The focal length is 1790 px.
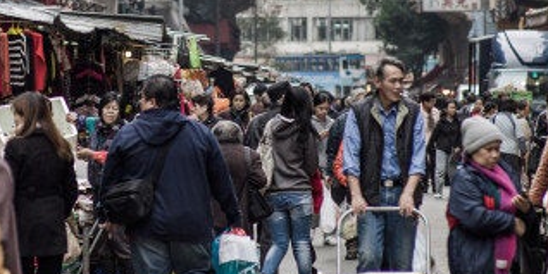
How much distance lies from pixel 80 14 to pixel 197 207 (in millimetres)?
10059

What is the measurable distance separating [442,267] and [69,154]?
27.0ft

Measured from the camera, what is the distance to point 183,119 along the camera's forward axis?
11.5 metres

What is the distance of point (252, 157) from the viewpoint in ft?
46.7

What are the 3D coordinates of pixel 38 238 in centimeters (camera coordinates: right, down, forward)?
(-147, 64, 1117)

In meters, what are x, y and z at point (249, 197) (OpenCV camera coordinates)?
(-0.20, 0.48, 14.38)

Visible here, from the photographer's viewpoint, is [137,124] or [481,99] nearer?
[137,124]

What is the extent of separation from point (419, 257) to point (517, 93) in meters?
23.3

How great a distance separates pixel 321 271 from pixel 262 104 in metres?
5.76

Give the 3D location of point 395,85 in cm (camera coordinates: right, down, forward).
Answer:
(84, -36, 1240)

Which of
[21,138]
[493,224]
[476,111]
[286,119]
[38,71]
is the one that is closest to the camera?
[493,224]

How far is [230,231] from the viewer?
1255 cm

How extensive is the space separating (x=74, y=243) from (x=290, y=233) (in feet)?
6.70

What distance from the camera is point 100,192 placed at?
11566 mm

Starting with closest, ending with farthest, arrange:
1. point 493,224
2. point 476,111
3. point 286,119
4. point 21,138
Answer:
point 493,224, point 21,138, point 286,119, point 476,111

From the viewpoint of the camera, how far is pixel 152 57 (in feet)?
97.3

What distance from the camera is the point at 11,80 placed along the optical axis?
18.0 m

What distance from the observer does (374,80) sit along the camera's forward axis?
12757mm

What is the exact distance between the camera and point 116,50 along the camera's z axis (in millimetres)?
24892

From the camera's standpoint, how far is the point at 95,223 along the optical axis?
16.3 m

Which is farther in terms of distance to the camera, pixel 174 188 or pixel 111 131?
pixel 111 131

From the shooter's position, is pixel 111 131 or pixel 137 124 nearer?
pixel 137 124

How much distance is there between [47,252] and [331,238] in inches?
464
